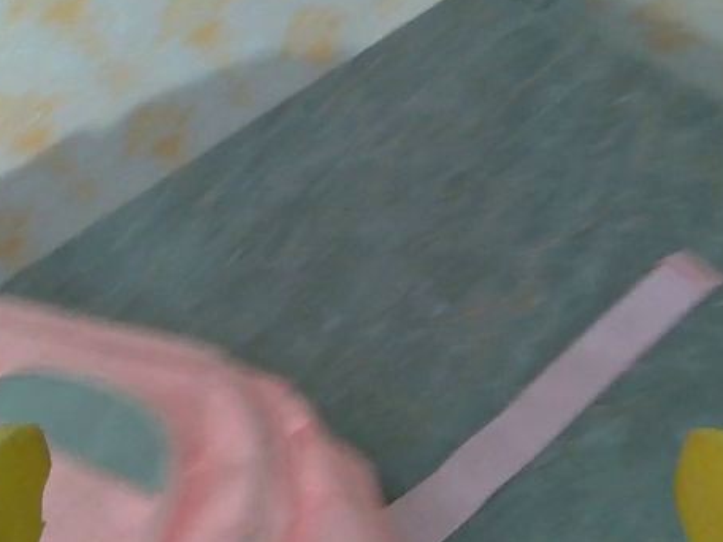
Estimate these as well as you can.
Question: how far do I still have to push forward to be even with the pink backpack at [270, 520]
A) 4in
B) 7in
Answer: A

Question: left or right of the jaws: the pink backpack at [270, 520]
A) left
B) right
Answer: A

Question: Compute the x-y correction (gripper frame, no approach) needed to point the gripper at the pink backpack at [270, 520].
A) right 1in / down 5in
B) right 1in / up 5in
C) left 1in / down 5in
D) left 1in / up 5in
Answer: C

